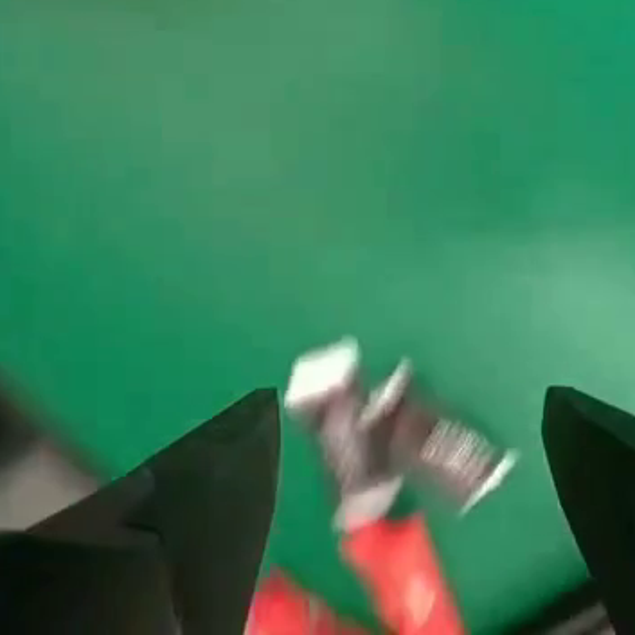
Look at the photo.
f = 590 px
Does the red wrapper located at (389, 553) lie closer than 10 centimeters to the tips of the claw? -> no
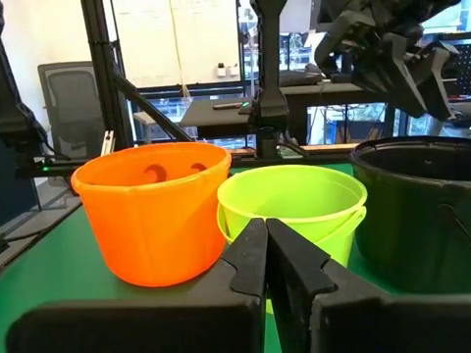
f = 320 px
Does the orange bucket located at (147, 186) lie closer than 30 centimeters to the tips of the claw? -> yes
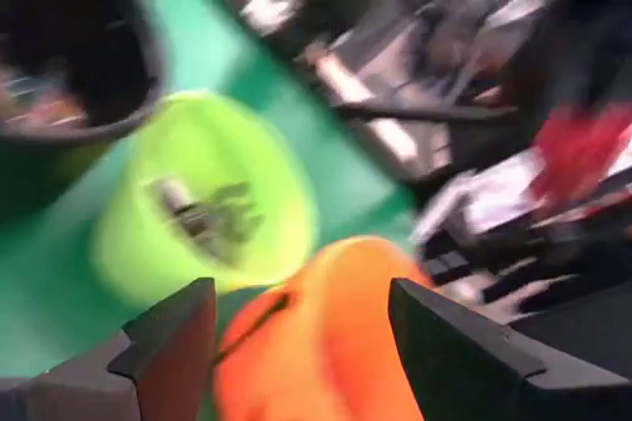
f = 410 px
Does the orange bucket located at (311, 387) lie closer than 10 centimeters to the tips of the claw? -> no
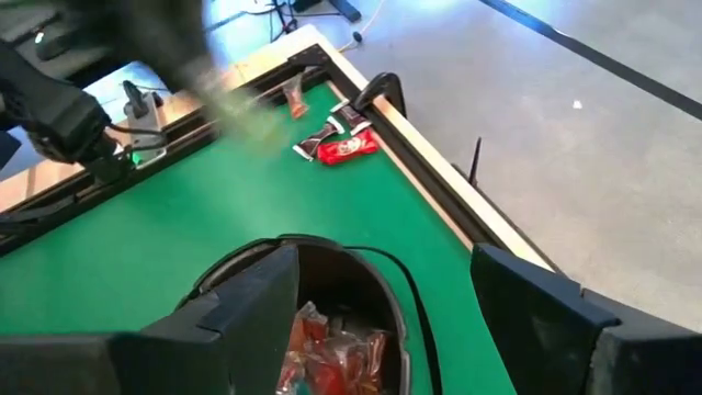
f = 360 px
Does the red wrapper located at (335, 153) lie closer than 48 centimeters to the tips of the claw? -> yes
